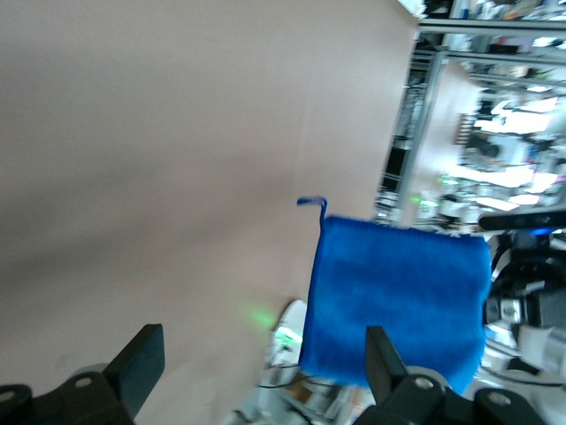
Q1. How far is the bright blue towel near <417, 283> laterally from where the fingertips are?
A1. Looks like 4.2 inches to the right.

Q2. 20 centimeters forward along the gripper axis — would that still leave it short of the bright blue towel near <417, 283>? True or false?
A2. false

